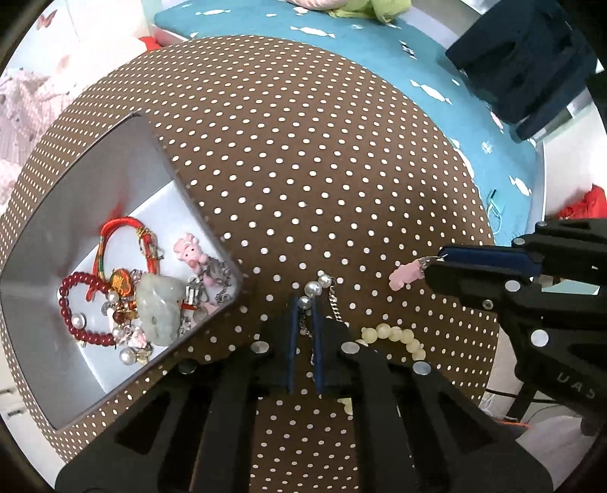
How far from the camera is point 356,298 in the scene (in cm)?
12.9

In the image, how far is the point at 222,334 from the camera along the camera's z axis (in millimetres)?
115

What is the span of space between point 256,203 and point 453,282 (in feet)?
0.370

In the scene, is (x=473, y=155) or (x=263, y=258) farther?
(x=473, y=155)

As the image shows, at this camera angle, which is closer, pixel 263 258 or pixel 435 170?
pixel 263 258

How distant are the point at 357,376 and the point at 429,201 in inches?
5.39

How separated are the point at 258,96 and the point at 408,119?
12.7 centimetres

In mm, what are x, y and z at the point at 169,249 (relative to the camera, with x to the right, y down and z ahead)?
(-77, 3, 118)

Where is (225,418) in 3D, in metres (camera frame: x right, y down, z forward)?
(-0.019, 0.043, 0.043)

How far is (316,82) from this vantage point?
163mm

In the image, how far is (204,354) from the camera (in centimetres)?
11.0

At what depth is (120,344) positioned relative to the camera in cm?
9.9

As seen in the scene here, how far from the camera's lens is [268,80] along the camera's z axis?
0.156 m

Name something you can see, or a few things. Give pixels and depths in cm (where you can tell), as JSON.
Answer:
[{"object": "jewelry box", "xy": [159, 159], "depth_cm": 10.1}, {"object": "pearl-and-chain bracelet", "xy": [321, 284]}, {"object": "polka-dot tabletop", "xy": [303, 159], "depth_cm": 14.3}]

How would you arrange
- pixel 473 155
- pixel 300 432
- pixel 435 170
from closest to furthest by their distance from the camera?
pixel 300 432 < pixel 435 170 < pixel 473 155

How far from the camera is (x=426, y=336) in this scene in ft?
0.429

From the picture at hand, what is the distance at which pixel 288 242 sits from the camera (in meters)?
0.130
